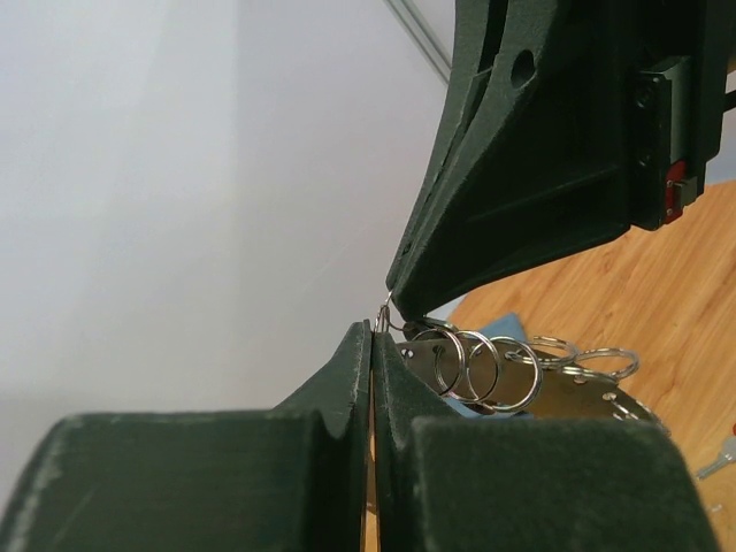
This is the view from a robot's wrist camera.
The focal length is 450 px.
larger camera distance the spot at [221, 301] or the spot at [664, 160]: spot at [221, 301]
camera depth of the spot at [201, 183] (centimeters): 72
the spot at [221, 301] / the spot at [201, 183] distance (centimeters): 19
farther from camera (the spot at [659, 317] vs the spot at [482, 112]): spot at [659, 317]
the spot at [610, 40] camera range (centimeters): 11
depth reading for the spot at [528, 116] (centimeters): 13
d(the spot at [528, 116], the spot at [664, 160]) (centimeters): 4
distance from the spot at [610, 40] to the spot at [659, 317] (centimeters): 50
